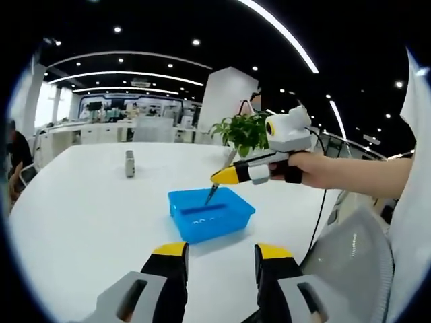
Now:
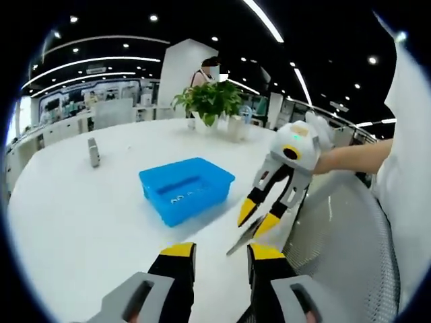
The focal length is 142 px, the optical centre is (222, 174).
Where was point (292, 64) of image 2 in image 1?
[328, 96]
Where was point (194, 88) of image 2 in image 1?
[232, 119]
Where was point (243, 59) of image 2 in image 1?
[282, 91]
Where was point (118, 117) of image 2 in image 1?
[158, 134]
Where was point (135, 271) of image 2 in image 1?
hidden
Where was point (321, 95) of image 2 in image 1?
[355, 128]
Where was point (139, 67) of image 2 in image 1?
[182, 88]
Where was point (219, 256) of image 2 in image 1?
[223, 278]
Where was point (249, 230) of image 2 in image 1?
hidden
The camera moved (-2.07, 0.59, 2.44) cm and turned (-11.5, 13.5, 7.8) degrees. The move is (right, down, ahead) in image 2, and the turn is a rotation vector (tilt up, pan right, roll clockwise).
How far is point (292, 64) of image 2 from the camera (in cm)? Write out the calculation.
Same point in image 1: (328, 96)
Lens distortion: too large to triangulate
Estimated depth ≈ 234.9 cm
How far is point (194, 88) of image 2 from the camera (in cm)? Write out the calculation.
Same point in image 1: (232, 119)
Lens distortion: too large to triangulate
Estimated depth ≈ 64.5 cm
